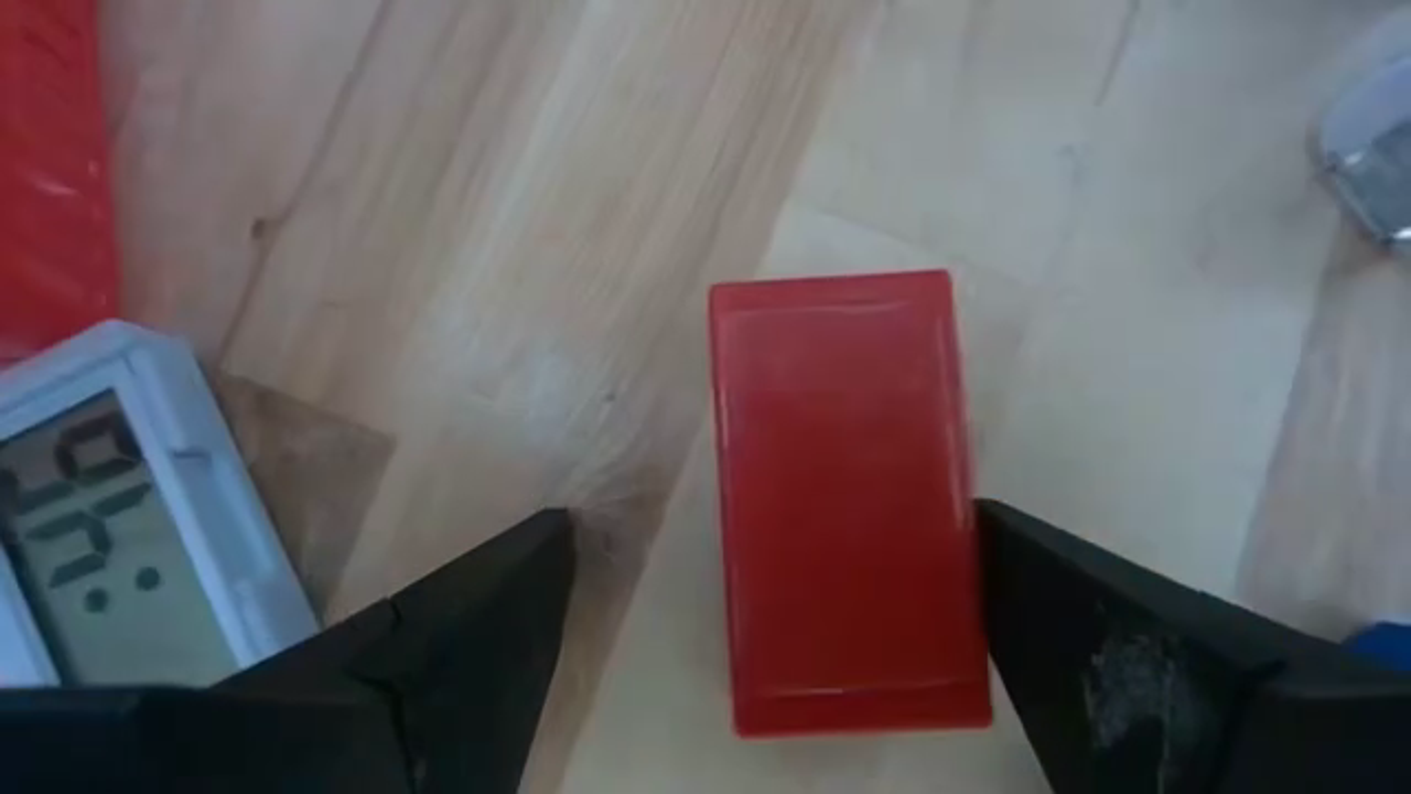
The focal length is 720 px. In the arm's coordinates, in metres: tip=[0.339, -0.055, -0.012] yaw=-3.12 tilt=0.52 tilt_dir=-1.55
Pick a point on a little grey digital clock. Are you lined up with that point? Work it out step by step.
Little grey digital clock: pixel (100, 541)
Spot straight below the gripper: (776, 528)
Error right in the image ~ -0.094 m
Error up in the image ~ -0.002 m
Image right, in the arm's axes = (cos(yaw), sin(yaw)) = (cos(-3.12), sin(-3.12)) = (-1.000, -0.022)
Image up, in the arm's axes = (-sin(yaw), cos(yaw)) = (0.022, -1.000)
Move = error right * image right + error up * image up = -0.094 * (-1.000, -0.022) + (-0.002) * (0.022, -1.000) = (0.094, 0.004) m
Goal = tip + move = (0.339, -0.055) + (0.094, 0.004) = (0.433, -0.051) m
Distance to move = sqrt(0.094**2 + 0.004**2) = 0.094 m
Lined up (within 0.02 m)? 0.094 >= 0.02, so no
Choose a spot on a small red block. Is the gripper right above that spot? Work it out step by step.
Small red block: pixel (849, 506)
Spot straight below the gripper: (776, 528)
Error right in the image ~ 0.009 m
Error up in the image ~ 0.003 m
Image right, in the arm's axes = (cos(yaw), sin(yaw)) = (cos(-3.12), sin(-3.12)) = (-1.000, -0.022)
Image up, in the arm's axes = (-sin(yaw), cos(yaw)) = (0.022, -1.000)
Move = error right * image right + error up * image up = 0.009 * (-1.000, -0.022) + 0.003 * (0.022, -1.000) = (-0.009, -0.003) m
Goal = tip + move = (0.339, -0.055) + (-0.009, -0.003) = (0.330, -0.058) m
Distance to move = sqrt((-0.009)**2 + (-0.003)**2) = 0.009 m
Lined up (within 0.02 m)? 0.009 < 0.02, so yes
